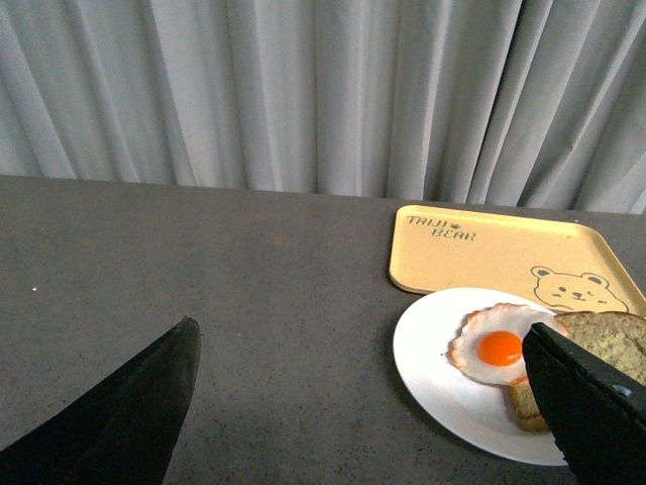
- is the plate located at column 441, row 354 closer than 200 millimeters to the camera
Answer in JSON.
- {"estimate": false}
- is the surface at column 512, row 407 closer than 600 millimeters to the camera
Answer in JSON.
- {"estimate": true}
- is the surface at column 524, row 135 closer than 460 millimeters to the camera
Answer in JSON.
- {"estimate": false}
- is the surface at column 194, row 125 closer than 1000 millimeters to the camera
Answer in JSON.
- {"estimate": true}
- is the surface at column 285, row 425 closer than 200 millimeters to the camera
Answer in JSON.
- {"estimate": false}
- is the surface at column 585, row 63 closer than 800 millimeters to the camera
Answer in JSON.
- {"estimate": true}
